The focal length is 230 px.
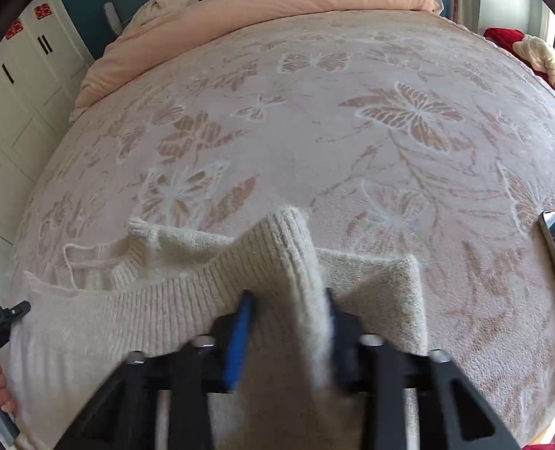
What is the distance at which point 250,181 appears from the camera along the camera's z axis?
195mm

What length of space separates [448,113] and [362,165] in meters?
0.15

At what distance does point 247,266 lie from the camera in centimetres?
12.2

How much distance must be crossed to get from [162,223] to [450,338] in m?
0.24

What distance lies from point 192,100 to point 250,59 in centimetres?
15.6

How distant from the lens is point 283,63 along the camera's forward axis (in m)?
0.32

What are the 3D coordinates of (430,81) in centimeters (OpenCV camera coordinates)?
(21.7, -21.4, 23.9)

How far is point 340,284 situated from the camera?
0.13 m

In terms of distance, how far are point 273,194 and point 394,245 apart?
0.318 feet

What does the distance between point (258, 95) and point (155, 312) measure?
27.3 centimetres

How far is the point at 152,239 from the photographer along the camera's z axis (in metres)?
0.16

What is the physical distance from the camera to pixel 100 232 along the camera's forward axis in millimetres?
220

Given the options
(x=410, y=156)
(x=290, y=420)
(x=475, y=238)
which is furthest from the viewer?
(x=410, y=156)

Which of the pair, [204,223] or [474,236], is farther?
[204,223]

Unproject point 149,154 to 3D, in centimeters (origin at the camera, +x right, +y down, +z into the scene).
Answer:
(-16.9, -9.5, 26.8)

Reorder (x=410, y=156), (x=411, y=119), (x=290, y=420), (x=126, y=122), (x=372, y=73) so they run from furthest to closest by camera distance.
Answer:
(x=126, y=122) → (x=372, y=73) → (x=411, y=119) → (x=410, y=156) → (x=290, y=420)

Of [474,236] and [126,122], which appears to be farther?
[126,122]

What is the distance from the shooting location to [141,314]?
0.452 ft

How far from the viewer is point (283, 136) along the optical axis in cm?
21.7

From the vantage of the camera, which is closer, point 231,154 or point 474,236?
point 474,236

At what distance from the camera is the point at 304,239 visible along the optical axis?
4.42 inches

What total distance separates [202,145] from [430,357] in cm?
26.5

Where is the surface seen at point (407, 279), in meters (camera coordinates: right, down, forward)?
(0.064, 0.026, 0.100)
